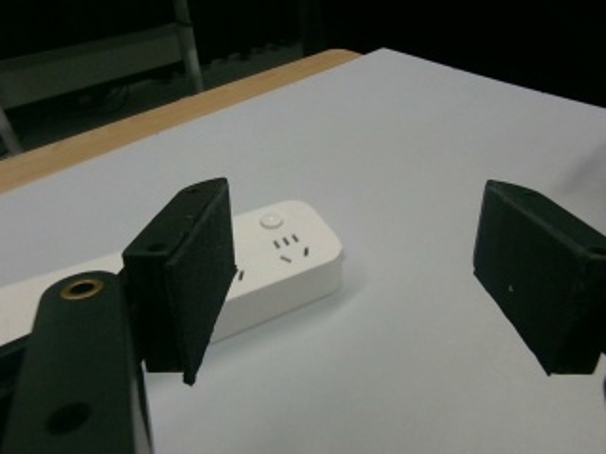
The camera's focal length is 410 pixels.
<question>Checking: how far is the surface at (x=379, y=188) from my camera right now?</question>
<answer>35.9 cm.</answer>
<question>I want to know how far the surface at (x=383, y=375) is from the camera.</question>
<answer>22.0 cm.</answer>
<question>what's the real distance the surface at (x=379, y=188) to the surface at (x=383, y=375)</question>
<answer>18.2 cm.</answer>
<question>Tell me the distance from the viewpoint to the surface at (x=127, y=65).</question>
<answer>171.3 cm.</answer>
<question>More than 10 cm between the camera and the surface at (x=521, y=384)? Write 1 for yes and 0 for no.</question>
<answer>1</answer>
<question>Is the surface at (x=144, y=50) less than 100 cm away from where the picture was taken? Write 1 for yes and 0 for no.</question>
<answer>0</answer>
